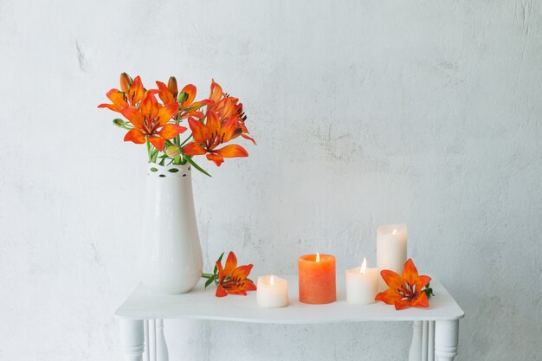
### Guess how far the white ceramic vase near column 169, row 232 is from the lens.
The white ceramic vase near column 169, row 232 sits about 200.4 centimetres away.

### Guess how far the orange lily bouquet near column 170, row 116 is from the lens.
The orange lily bouquet near column 170, row 116 sits about 191.8 centimetres away.

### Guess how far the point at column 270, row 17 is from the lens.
The point at column 270, row 17 sits about 223.5 centimetres away.

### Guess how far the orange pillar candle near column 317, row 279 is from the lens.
The orange pillar candle near column 317, row 279 sits about 197.8 centimetres away.

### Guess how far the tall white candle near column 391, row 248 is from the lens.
The tall white candle near column 391, row 248 sits about 204.1 centimetres away.

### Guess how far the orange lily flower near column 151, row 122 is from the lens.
The orange lily flower near column 151, row 122 sits about 192.1 centimetres away.

